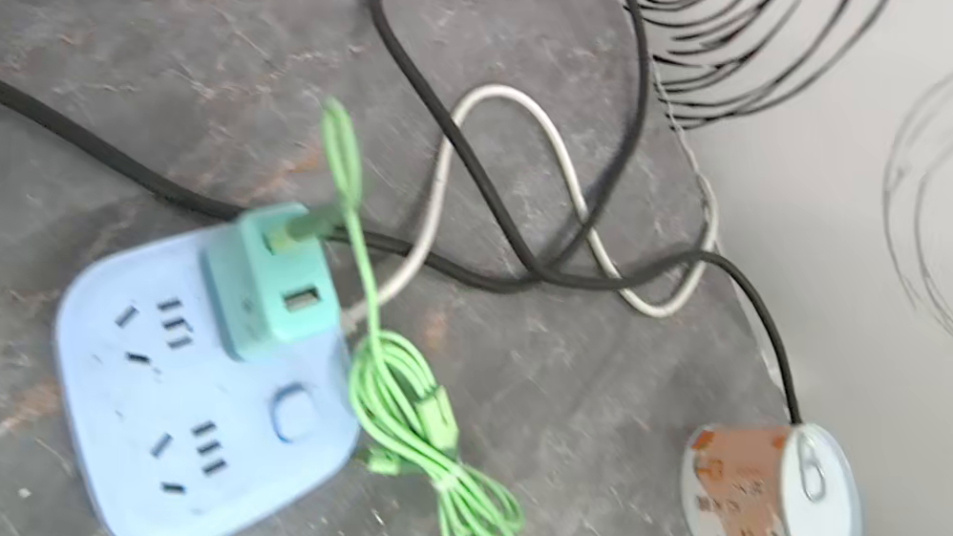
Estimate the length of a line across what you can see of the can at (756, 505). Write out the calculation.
Physical size ≈ 9.6 cm
Edges: (683, 505), (859, 505)
Apparent size = 859 - 683 = 176 px
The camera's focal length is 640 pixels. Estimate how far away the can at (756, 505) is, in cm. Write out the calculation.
Depth = focal length * physical size / apparent size = 640 * 9.6 / 176 = 34.9 cm
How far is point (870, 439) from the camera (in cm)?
47.6
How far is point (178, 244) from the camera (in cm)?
23.3
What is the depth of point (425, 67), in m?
0.36
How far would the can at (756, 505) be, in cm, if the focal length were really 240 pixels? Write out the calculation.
Depth = focal length * physical size / apparent size = 240 * 9.6 / 176 = 13.1 cm
